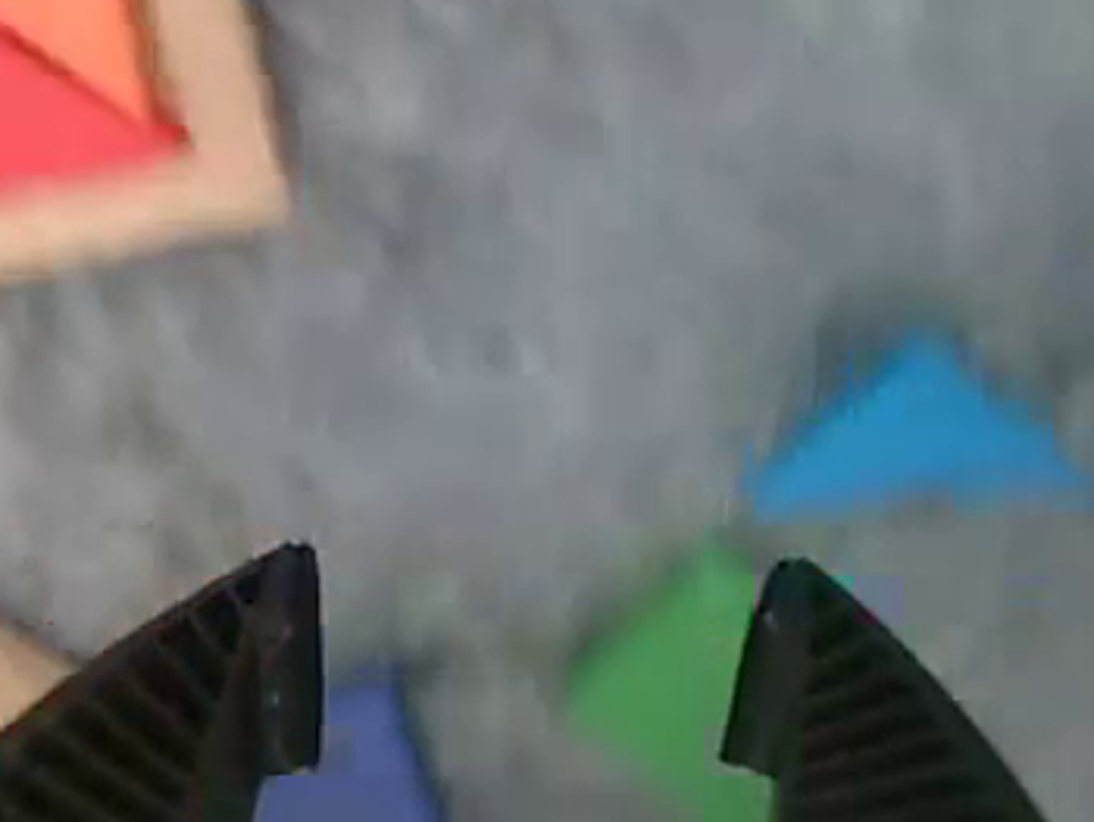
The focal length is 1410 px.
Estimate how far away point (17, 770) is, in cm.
9.5
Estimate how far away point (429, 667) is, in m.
0.227
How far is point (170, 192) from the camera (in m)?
0.183
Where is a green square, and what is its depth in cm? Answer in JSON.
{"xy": [648, 689], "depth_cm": 21.7}
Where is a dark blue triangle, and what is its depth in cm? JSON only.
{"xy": [364, 811], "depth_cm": 23.1}
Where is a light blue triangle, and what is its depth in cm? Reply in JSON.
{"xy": [920, 436], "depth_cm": 20.0}
